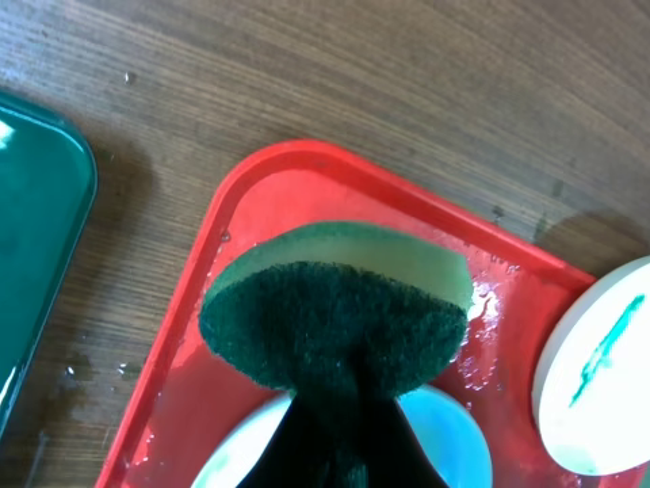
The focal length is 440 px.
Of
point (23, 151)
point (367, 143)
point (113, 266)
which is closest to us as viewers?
point (23, 151)

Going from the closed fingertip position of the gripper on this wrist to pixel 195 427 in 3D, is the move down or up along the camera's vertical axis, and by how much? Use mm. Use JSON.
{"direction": "down", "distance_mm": 65}

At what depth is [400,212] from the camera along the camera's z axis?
0.815 ft

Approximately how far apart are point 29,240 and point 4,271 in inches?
0.67

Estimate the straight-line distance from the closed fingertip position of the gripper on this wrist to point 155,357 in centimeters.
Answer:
14.4

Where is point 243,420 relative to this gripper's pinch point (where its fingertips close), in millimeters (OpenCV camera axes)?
(-48, 62, 146)

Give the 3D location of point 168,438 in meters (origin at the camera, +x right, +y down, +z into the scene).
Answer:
(-0.083, 0.103, 0.236)

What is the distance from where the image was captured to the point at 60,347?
0.700 ft

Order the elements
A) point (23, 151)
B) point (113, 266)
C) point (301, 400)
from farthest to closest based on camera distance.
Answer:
1. point (113, 266)
2. point (23, 151)
3. point (301, 400)

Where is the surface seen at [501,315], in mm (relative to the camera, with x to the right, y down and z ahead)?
(118, 47, 287)

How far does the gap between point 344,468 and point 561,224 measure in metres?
0.270

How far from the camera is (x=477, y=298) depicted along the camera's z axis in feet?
0.908

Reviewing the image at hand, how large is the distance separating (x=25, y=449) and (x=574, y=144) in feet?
1.169

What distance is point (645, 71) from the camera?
0.286m

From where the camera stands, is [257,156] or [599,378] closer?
[257,156]

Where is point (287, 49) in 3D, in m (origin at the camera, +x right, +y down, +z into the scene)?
(-0.018, -0.095, 0.216)

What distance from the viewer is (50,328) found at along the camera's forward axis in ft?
0.690

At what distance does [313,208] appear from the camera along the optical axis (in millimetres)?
233

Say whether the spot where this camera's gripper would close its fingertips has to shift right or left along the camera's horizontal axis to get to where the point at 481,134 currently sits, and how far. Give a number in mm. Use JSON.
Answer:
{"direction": "right", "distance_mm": 90}

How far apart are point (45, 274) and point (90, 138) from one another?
0.064 m

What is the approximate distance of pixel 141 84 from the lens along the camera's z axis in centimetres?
20.1

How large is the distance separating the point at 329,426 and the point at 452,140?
21.2cm

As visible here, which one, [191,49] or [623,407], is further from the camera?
[623,407]

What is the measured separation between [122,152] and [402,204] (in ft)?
0.463

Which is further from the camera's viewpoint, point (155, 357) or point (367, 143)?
point (367, 143)

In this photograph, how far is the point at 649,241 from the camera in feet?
1.050

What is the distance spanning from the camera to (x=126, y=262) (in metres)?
0.214
